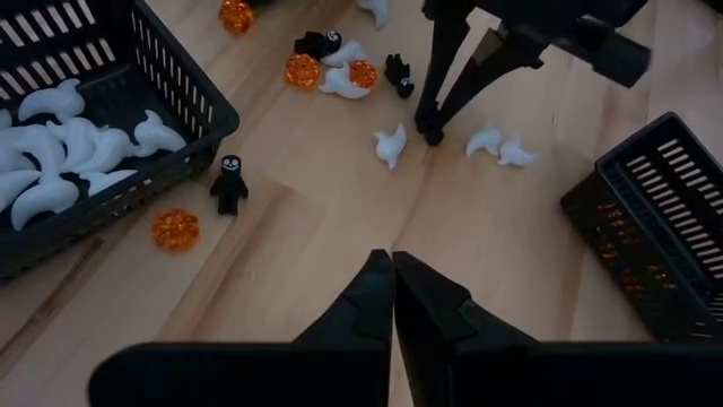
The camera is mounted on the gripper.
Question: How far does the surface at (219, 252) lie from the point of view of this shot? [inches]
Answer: 8.1 inches.

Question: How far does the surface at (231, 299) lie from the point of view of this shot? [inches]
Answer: 7.8 inches.

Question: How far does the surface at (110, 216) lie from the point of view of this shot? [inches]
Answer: 7.2 inches.

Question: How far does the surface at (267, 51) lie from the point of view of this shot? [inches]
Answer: 10.3 inches.

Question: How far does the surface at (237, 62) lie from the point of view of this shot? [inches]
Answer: 9.9 inches.

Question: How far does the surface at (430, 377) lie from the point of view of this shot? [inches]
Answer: 2.8 inches.

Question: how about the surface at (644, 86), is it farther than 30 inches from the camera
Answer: No.

